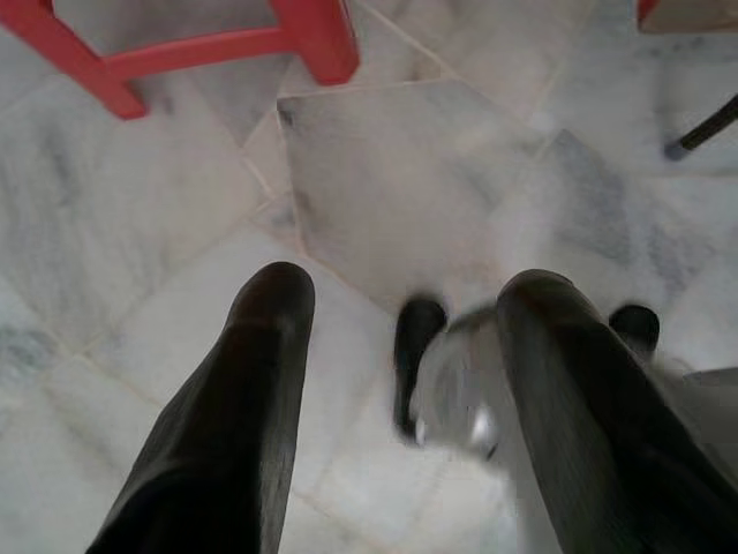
Comparing point x=577, y=311 with point x=189, y=259, the object at greater depth is point x=189, y=259.
In camera coordinates, the marble floor located at x=382, y=162 has a depth of 0.638m.
In this image, the depth of point x=142, y=241 is roughly 0.654m.
The depth of point x=627, y=307 is 0.639m.
Point x=50, y=242 appears at a camera distance of 0.658m.
Along the camera's viewing axis, point x=490, y=215 is 0.638m out.
The Euclidean distance from point x=577, y=311 to the marble floor located at x=382, y=162 measures 0.578m.
The distance between the lens and point x=100, y=316 is 0.662m.
